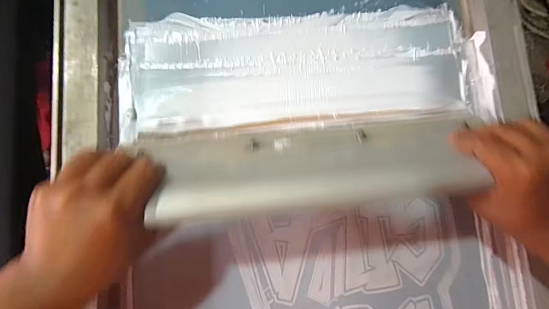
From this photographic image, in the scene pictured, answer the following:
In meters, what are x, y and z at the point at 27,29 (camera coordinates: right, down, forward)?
(-0.261, -0.133, 0.401)

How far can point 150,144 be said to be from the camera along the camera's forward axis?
1.088 feet

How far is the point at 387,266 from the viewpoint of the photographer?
34.5 cm

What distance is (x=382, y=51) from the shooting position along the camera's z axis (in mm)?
384

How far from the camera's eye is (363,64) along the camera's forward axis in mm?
380

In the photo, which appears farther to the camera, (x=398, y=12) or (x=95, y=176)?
(x=398, y=12)

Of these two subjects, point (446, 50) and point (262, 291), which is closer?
point (262, 291)

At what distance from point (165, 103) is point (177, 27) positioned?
0.084 m

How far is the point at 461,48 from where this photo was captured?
385 millimetres

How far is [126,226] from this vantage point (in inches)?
9.86

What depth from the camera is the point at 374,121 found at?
1.127 ft

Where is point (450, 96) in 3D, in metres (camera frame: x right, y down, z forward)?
(0.193, -0.064, 0.373)

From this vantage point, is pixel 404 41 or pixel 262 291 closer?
pixel 262 291

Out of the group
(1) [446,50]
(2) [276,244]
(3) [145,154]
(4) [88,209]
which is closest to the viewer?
(4) [88,209]

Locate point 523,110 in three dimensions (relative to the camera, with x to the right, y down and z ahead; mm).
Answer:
(257, -46, 345)

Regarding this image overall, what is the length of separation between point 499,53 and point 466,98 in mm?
55

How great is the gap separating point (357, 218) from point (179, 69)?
242 millimetres

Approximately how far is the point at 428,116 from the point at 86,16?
352 millimetres

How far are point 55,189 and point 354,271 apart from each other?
264 millimetres

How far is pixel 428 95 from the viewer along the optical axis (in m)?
0.375

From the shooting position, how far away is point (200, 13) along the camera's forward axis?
393 mm

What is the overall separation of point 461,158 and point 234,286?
0.791 feet

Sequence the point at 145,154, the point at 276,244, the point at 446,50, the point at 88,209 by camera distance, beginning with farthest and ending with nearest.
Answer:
the point at 446,50, the point at 276,244, the point at 145,154, the point at 88,209
